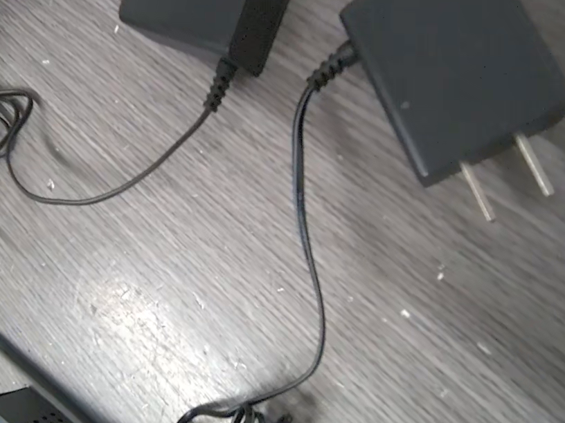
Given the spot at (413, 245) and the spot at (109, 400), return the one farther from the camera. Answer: the spot at (109, 400)
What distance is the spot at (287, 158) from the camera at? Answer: approximately 165 mm
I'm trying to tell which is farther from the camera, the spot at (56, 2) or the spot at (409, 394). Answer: the spot at (56, 2)
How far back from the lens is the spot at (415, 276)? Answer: approximately 150 mm
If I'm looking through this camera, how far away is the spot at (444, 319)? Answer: approximately 147 mm
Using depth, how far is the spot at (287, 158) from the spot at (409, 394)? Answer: approximately 80 mm
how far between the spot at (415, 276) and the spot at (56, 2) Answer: approximately 189 mm
